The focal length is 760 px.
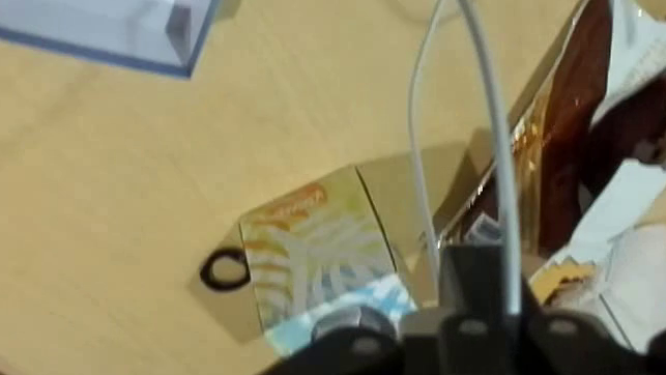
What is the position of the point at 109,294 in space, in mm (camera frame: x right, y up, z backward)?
(-203, -98, -689)

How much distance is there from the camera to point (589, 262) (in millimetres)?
605

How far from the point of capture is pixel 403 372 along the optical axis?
0.397ft

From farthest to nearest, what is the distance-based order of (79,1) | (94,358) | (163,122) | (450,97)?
(94,358)
(450,97)
(163,122)
(79,1)

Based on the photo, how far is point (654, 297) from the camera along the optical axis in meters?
0.78

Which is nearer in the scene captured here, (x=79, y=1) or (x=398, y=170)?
(x=79, y=1)

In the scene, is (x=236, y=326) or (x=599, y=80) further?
(x=236, y=326)

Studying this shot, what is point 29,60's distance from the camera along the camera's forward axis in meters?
0.52

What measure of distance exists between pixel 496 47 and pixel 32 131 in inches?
14.06

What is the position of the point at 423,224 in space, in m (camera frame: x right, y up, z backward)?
(0.084, -0.035, -0.704)

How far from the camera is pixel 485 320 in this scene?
0.426 ft

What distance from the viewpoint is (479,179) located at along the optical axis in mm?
696

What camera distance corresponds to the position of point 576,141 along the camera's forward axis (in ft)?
2.10

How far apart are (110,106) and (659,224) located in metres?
0.59

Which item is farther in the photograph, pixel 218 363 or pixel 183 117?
pixel 218 363

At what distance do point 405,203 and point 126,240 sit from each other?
24.7cm

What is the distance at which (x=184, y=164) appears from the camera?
0.61 meters

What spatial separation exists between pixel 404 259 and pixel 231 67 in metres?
0.24

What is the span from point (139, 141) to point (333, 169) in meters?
0.16

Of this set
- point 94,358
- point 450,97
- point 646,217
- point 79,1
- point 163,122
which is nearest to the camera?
point 79,1

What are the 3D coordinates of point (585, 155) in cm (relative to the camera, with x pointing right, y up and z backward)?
(21.9, 2.7, -65.8)

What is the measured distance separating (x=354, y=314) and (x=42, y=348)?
1.078 ft

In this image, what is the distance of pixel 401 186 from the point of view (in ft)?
2.23
